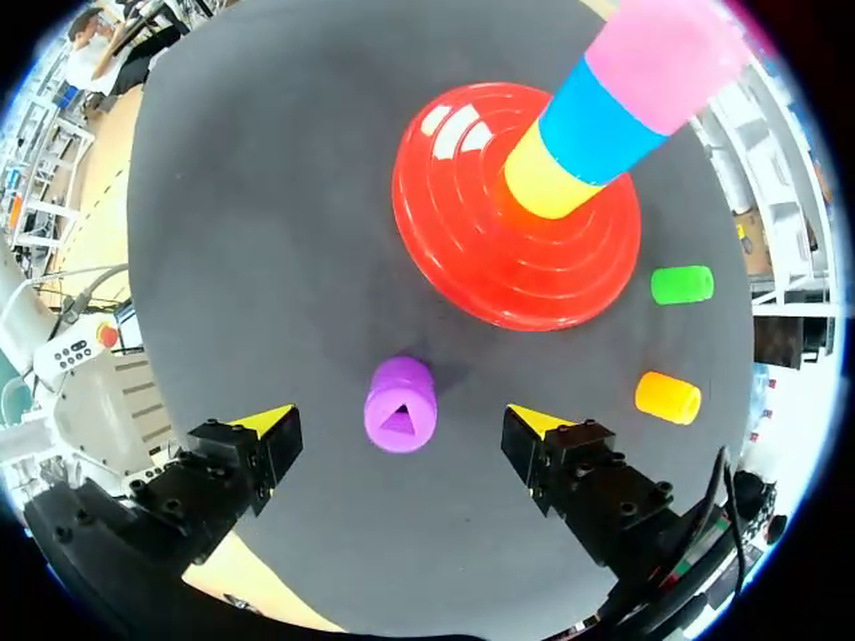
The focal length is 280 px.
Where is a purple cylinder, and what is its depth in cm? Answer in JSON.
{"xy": [402, 399], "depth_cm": 10.5}
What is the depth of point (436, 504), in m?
0.163
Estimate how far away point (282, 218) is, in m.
0.160
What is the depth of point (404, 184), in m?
0.138
